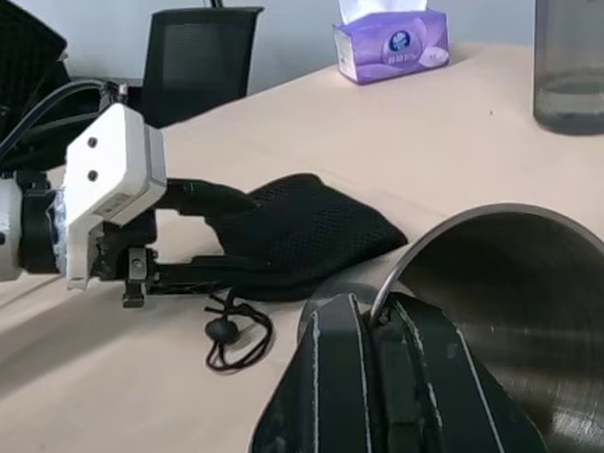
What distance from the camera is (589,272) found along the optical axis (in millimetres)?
108

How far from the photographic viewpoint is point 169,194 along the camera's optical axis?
305 mm

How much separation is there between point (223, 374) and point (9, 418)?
0.373 feet

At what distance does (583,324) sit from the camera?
11.7 cm

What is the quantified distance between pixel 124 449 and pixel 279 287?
0.121 meters

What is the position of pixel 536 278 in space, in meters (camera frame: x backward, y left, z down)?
(-0.120, -0.051, 0.011)

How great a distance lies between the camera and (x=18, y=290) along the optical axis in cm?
38.8

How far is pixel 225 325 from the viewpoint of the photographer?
0.300m

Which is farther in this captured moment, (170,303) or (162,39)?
(162,39)

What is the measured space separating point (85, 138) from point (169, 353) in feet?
0.400

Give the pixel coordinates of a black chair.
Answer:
[194, 53]

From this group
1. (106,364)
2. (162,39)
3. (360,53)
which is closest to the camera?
(106,364)

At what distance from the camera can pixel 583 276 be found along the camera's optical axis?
0.361 feet

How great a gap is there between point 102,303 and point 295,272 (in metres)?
0.131

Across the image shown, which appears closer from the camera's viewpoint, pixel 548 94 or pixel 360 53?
pixel 548 94

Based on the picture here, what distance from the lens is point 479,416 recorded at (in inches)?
2.44

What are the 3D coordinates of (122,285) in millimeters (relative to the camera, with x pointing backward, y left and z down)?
(-372, 122, 40)

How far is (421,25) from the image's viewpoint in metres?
0.649
